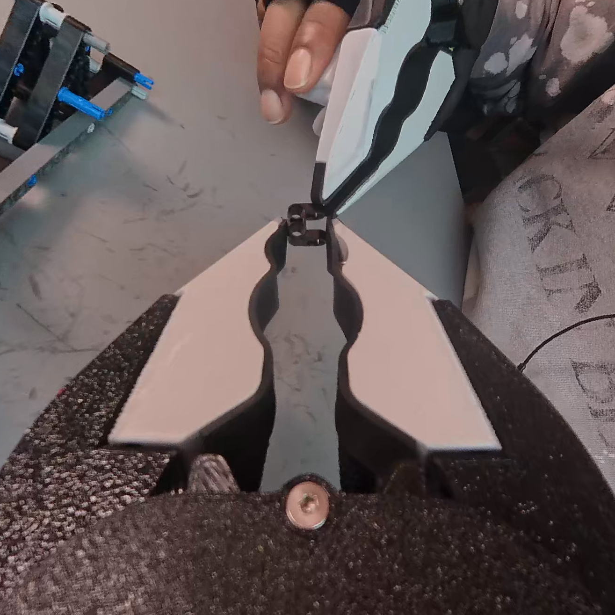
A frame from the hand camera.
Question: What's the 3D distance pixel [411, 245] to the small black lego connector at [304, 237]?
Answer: 5.0 inches

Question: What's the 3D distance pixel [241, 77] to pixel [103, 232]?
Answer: 5.6 inches

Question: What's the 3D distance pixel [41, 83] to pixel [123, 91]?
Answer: 1.9 inches

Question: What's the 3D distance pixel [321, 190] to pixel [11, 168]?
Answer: 4.6 inches

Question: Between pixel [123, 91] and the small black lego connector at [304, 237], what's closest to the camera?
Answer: the small black lego connector at [304, 237]

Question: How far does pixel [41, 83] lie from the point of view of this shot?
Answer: 5.4 inches

